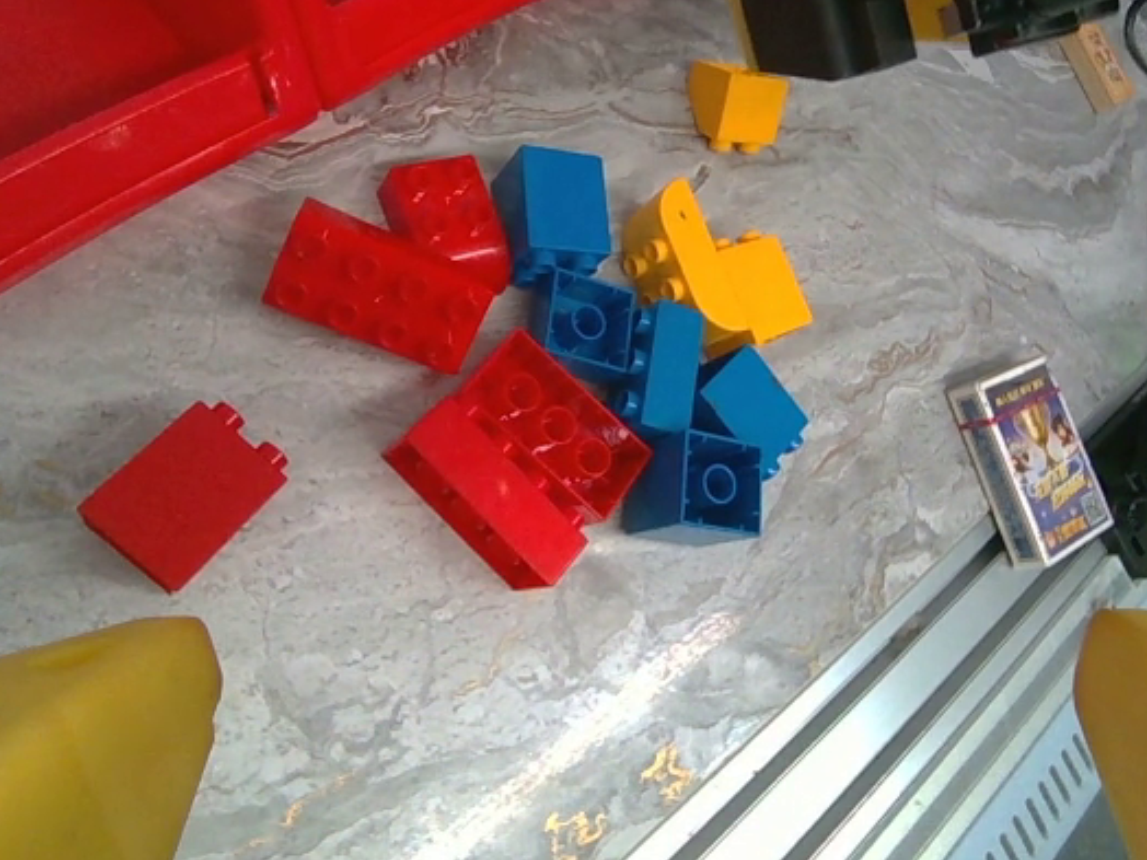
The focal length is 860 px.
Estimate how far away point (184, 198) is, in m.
0.269
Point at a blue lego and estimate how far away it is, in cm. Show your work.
Pixel: (548, 191)
Edge pixels: (541, 147), (563, 267)
Apparent size = sqrt((563 - 541)^2 + (267 - 147)^2) = 122 px
True size: about 4.3 cm
Depth = focal length * true size / apparent size = 860 * 4.3 / 122 = 30.3 cm
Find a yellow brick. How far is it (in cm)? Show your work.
Pixel: (738, 103)
Edge pixels: (692, 104), (782, 110)
Apparent size = sqrt((782 - 692)^2 + (110 - 104)^2) = 90 px
True size: about 3.9 cm
Depth = focal length * true size / apparent size = 860 * 3.9 / 90 = 37.3 cm
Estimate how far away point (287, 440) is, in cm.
26.4
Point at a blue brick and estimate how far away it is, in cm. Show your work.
Pixel: (651, 403)
Edge pixels: (647, 438), (668, 302)
Apparent size = sqrt((668 - 647)^2 + (438 - 302)^2) = 138 px
True size: about 5.0 cm
Depth = focal length * true size / apparent size = 860 * 5.0 / 138 = 31.2 cm
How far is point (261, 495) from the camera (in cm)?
22.8
